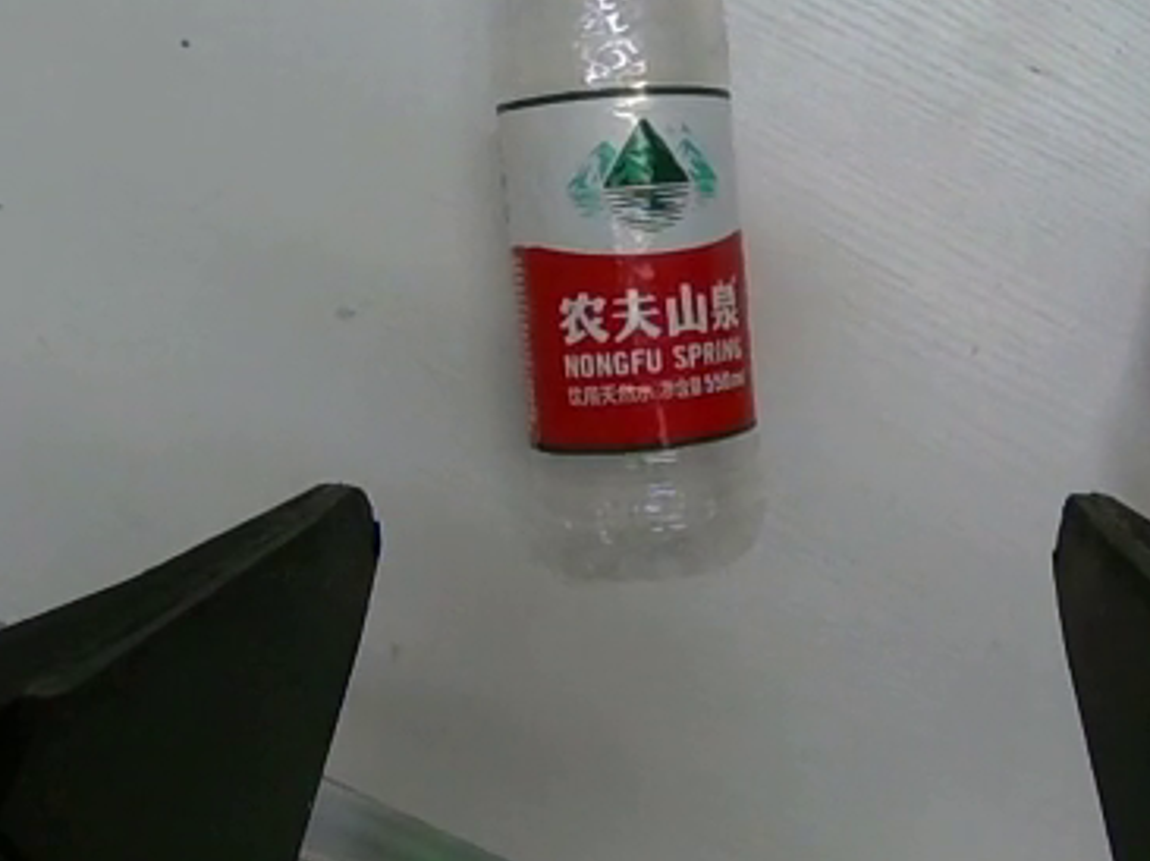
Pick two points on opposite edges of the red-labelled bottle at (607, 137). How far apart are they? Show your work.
Physical size ~ 5.8 cm
Opposite edges: (500, 147), (729, 127)
Size in pixels = sqrt((729 - 500)**2 + (147 - 127)**2) = 230 px
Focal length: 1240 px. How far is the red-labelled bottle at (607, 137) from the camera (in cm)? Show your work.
Depth = focal length * physical size / size in pixels = 1240 * 5.8 / 230 = 31.3 cm
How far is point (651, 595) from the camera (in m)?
0.381
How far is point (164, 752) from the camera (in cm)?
10.1
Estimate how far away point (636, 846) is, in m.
0.390
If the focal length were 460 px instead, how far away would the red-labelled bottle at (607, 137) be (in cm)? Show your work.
Depth = focal length * physical size / size in pixels = 460 * 5.8 / 230 = 11.6 cm
